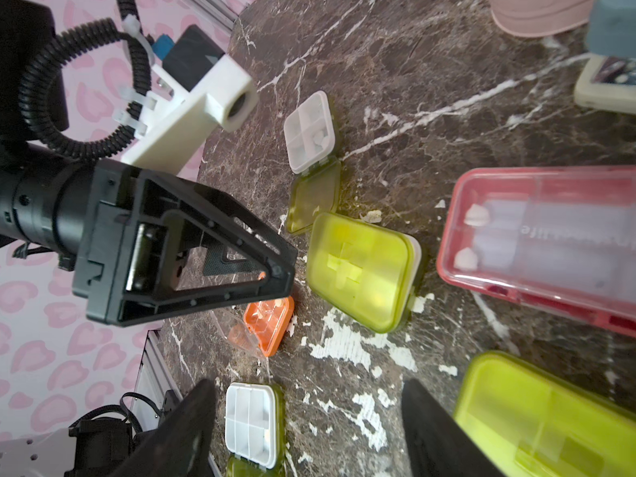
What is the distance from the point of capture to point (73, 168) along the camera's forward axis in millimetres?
146

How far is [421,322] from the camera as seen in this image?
0.195 metres

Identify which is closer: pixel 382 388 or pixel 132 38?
pixel 132 38

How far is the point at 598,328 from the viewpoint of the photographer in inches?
5.46

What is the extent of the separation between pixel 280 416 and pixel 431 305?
186 millimetres

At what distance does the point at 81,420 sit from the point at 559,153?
0.564m

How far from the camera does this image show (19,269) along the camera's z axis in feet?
1.563

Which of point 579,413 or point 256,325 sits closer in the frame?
point 579,413

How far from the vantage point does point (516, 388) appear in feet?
0.462

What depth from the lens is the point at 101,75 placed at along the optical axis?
51.8 centimetres

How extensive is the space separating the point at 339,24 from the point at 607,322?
353 millimetres

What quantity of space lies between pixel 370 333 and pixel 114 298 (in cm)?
17.7

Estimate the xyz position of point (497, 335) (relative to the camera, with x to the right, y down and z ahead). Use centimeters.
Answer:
(10.5, 5.3, 16.5)

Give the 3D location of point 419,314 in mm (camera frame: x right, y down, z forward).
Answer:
(72, 51, 197)

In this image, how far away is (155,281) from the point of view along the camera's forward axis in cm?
12.0

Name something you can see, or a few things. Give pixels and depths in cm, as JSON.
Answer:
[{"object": "pink box", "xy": [573, 246], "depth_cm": 13.2}]

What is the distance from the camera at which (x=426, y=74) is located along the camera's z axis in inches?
9.05
